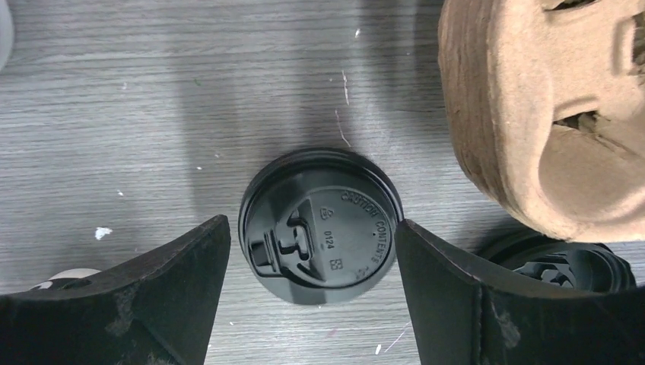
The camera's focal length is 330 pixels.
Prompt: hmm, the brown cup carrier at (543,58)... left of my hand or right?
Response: Right

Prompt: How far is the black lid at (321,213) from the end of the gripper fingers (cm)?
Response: 1.0 cm

